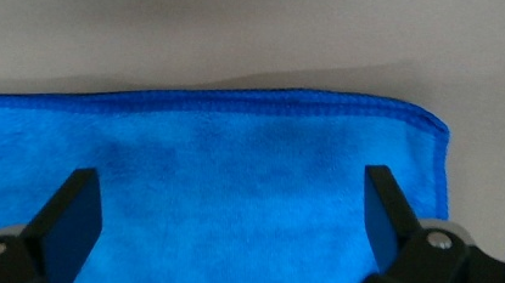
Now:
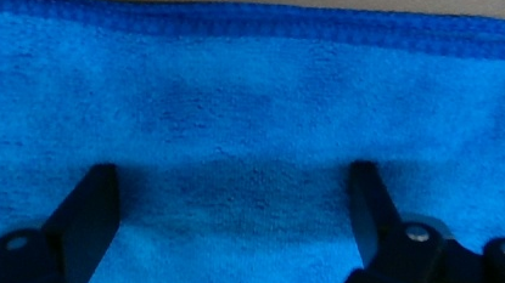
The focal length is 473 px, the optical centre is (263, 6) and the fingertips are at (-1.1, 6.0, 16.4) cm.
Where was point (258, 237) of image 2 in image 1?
[178, 244]
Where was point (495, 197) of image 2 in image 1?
[331, 206]
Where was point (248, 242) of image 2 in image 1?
[172, 248]
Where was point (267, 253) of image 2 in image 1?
[185, 255]
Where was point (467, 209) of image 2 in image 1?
[316, 216]
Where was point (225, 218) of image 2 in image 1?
[155, 232]
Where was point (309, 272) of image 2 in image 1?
[217, 268]
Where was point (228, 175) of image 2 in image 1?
[154, 202]
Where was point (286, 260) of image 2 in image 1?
[199, 260]
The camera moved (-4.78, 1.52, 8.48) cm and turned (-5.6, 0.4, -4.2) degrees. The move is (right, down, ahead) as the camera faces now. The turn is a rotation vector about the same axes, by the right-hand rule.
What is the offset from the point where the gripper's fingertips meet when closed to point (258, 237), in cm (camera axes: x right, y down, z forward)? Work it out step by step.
Match in image 1: (178, 244)
Lens distortion: small
Corrected for the turn = (178, 244) rotated by (5.6, -0.4, 4.2) degrees = (163, 182)
Shift in x = 163 − 258 = -95 px
Pixels from centre = 163 − 263 = -100 px
Depth = (focal length × move right − pixels from centre × move ahead) ÷ shift = (473 × (-4.78) − (-100) × 8.48) ÷ (-95) = (-2260.94 − (-848)) ÷ (-95) = -1412.94 ÷ (-95) = 14.9 cm
Right of the camera = (x − centre x) × depth ÷ focal length = (258 − 263) × 14.9 ÷ 473 = -0.2 cm
Down from the camera = (y − centre y) × depth ÷ focal length = (237 − 6) × 14.9 ÷ 473 = 7.3 cm
From the fingertips = (right, down, depth) − fingertips = (-0.2, 7.3, 14.9) − (-1.1, 6.0, 16.4) = (0.9, 1.3, -1.5) cm
Between the fingers? maybe
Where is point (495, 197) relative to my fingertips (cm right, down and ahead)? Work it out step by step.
Match in image 1: (331, 206)
Lens distortion: small
Corrected for the turn = (331, 206) rotated by (5.6, -0.4, 4.2) degrees = (313, 157)
Shift in x = 313 − 495 = -182 px
Pixels from centre = 313 − 263 = 50 px
Depth = (focal length × move right − pixels from centre × move ahead) ÷ shift = (473 × (-4.78) − 50 × 8.48) ÷ (-182) = (-2260.94 − 424) ÷ (-182) = -2684.94 ÷ (-182) = 14.8 cm
Right of the camera = (x − centre x) × depth ÷ focal length = (495 − 263) × 14.8 ÷ 473 = 7.3 cm
Down from the camera = (y − centre y) × depth ÷ focal length = (197 − 6) × 14.8 ÷ 473 = 6.0 cm
From the fingertips = (right, down, depth) − fingertips = (7.3, 6.0, 14.8) − (-1.1, 6.0, 16.4) = (8.4, 0.0, -1.6) cm
Between the fingers? no
